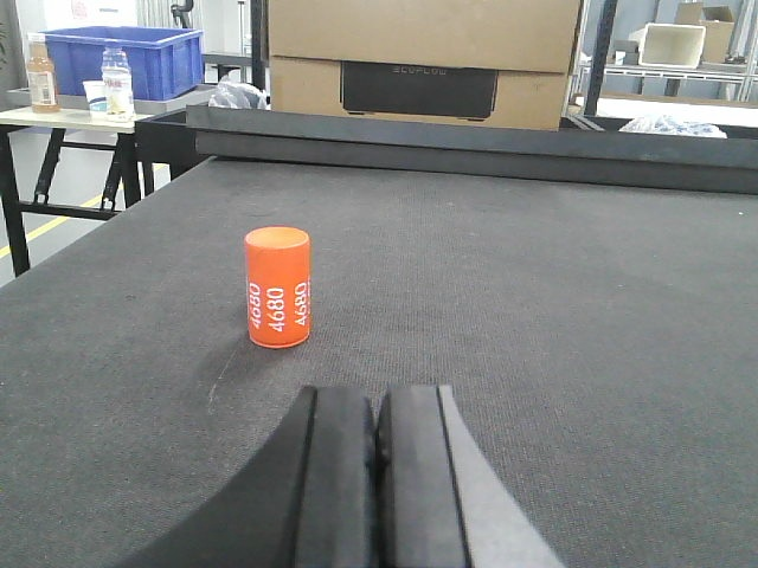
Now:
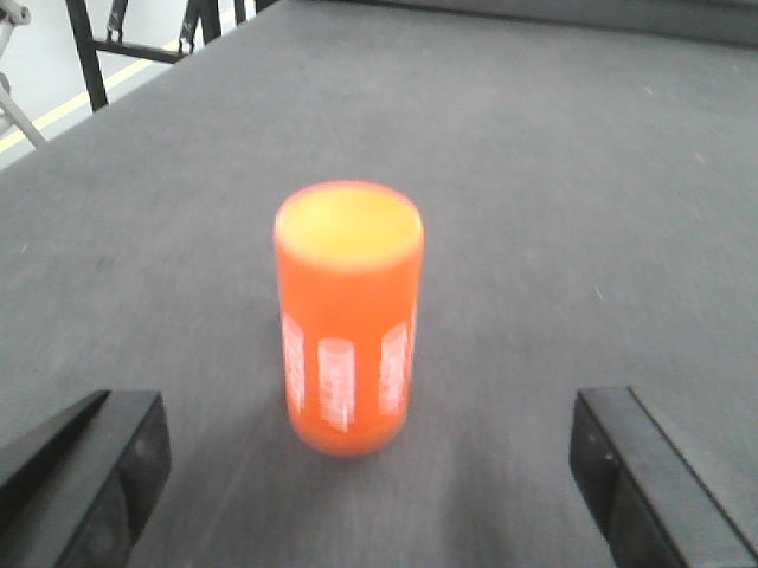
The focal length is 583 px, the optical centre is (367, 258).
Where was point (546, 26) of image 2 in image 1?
[390, 172]
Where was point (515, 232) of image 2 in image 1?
[367, 268]
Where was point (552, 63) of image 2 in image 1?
[393, 192]
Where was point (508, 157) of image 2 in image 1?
[364, 238]
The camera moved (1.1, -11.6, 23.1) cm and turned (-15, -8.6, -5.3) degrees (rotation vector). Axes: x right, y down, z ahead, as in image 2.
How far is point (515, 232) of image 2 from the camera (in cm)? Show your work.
In image 1: (367, 268)
Lens distortion: small
With the camera's turn undone = (367, 268) rotated by (15, 8.6, 5.3) degrees = (463, 116)
Disparity in y = 116 - 232 = -116 px
Pixels from centre = 116 - 258 = -142 px
Depth = (focal length * move down - pixels from centre * move ahead) / disparity = (583 * (-11.6) - (-142) * 23.1) / (-116) = (-6762.8 - (-3280.2)) / (-116) = -3482.6 / (-116) = 30.0 cm
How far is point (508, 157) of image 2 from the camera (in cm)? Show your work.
In image 1: (364, 238)
Lens distortion: small
With the camera's turn undone = (364, 238) rotated by (15, 8.6, 5.3) degrees = (464, 83)
Disparity in y = 83 - 157 = -74 px
Pixels from centre = 83 - 258 = -175 px
Depth = (focal length * move down - pixels from centre * move ahead) / disparity = (583 * (-11.6) - (-175) * 23.1) / (-74) = (-6762.8 - (-4042.5)) / (-74) = -2720.3 / (-74) = 36.8 cm
